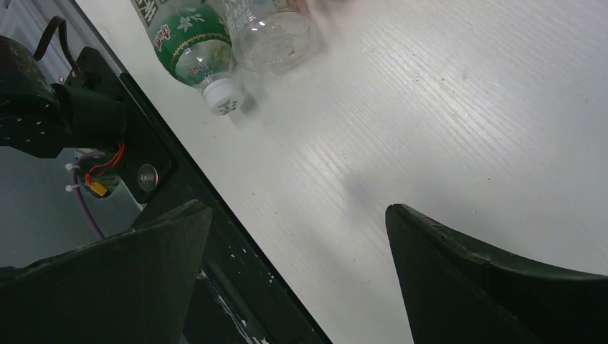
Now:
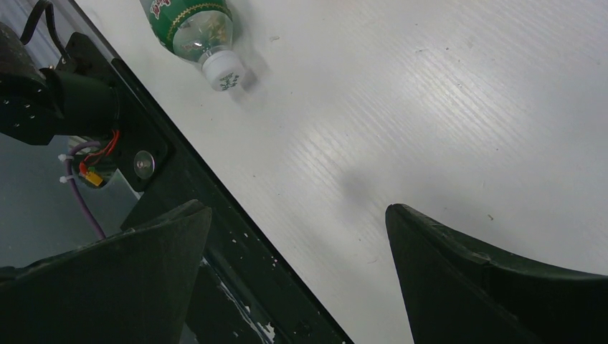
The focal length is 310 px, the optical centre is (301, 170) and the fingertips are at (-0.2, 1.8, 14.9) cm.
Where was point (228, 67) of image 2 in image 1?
[226, 95]
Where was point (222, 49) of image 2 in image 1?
[222, 77]
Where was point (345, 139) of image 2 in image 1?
[342, 162]
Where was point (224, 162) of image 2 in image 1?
[224, 179]
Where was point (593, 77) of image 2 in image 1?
[582, 114]
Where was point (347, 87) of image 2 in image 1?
[345, 113]
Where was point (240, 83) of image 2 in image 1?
[239, 107]
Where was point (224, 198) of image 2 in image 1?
[224, 213]
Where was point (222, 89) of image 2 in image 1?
[222, 114]
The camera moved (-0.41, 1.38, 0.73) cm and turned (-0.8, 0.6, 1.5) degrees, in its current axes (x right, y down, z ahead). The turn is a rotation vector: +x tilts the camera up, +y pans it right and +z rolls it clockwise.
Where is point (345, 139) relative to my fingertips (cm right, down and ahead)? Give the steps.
In image 1: (342, 162)
Lens distortion: small
Without the rotation = (342, 162) rotated by (0.8, -0.6, -1.5) degrees = (338, 157)
Shift in y = 157 - 139 = 18 px
Pixels from centre = 157 - 170 = -13 px
Depth = (focal length * move down - pixels from centre * move ahead) / shift = (310 * 1.38 - (-13) * 0.73) / 18 = (427.8 - (-9.49)) / 18 = 437.29 / 18 = 24.3 cm
Right of the camera = (x - centre x) * depth / focal length = (345 - 301) * 24.3 / 310 = 3.4 cm
Down from the camera = (y - centre y) * depth / focal length = (139 - 170) * 24.3 / 310 = -2.4 cm
From the fingertips = (right, down, depth) - fingertips = (3.4, -2.4, 24.3) - (-0.2, 1.8, 14.9) = (3.6, -4.2, 9.4) cm
Is that point where the fingertips would close? no
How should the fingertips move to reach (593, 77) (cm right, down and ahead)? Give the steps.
In image 1: (582, 114)
Lens distortion: small
Without the rotation = (582, 114) rotated by (0.8, -0.6, -1.5) degrees = (575, 103)
Shift in y = 103 - 77 = 26 px
Pixels from centre = 103 - 170 = -67 px
Depth = (focal length * move down - pixels from centre * move ahead) / shift = (310 * 1.38 - (-67) * 0.73) / 26 = (427.8 - (-48.91)) / 26 = 476.71 / 26 = 18.3 cm
Right of the camera ≈ 17.4 cm
Down from the camera ≈ -5.5 cm
From the fingertips = (right, down, depth) - fingertips = (17.4, -5.5, 18.3) - (-0.2, 1.8, 14.9) = (17.6, -7.3, 3.4) cm
Is that point where the fingertips would close? no
